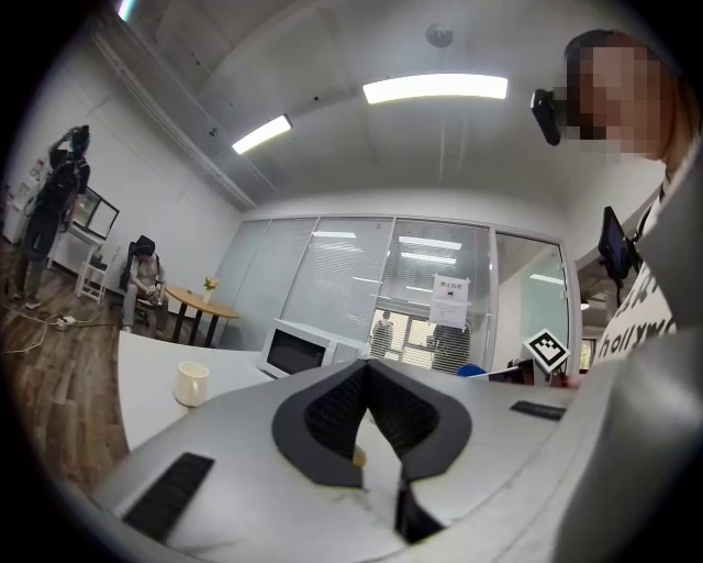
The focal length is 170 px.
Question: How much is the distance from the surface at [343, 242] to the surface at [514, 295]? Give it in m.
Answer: about 1.94 m

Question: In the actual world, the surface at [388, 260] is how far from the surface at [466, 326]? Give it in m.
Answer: about 0.99 m

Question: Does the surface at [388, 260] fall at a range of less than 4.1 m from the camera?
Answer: yes

